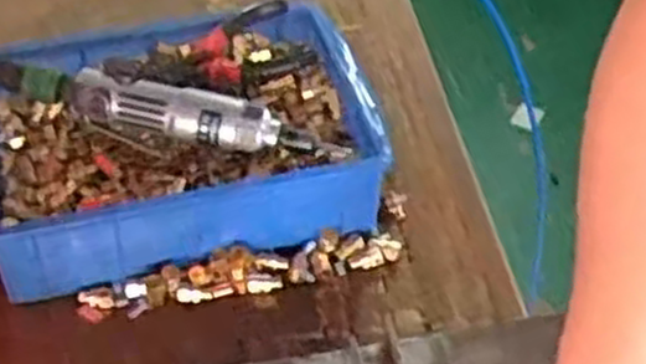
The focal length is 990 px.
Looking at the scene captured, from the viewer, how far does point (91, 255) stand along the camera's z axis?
66.9cm

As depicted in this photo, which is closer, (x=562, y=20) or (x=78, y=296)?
(x=78, y=296)

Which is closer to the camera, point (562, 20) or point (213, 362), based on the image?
point (213, 362)

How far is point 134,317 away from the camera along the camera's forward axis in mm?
689

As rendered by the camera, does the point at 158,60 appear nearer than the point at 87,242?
No

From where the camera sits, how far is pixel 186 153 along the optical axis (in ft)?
2.390

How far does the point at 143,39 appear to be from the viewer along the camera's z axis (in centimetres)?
78.0

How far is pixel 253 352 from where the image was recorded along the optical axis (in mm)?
680

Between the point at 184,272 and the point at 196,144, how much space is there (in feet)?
0.306

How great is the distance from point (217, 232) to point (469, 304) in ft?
0.603

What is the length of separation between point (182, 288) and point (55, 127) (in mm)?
161

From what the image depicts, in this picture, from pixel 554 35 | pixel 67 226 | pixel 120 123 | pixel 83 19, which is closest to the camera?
pixel 67 226

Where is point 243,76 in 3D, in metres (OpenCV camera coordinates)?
(-0.061, -0.081, 0.759)

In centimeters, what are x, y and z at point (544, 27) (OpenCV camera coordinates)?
(43.3, -30.1, 193.8)

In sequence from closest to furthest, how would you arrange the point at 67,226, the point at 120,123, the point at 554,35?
the point at 67,226 → the point at 120,123 → the point at 554,35

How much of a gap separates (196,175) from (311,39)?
15.6cm

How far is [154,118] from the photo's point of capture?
71.1cm

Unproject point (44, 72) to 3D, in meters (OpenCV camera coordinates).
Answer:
(-0.206, -0.080, 0.718)

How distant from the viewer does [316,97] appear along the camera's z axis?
30.15 inches

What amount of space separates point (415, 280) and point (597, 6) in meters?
1.401

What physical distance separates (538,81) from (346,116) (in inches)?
47.49

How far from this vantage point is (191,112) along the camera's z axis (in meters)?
0.707

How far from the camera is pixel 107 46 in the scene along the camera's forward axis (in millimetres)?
771
